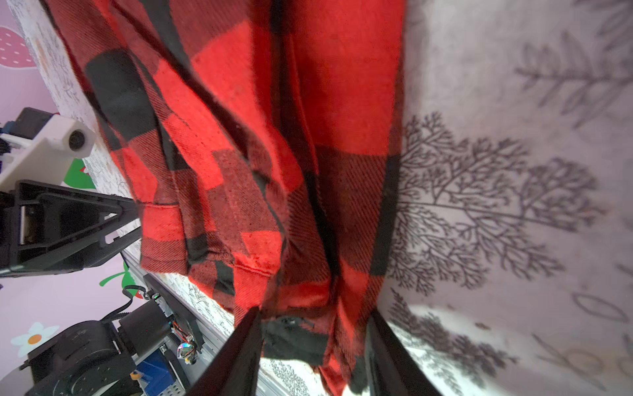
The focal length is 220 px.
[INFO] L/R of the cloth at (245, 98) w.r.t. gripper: left
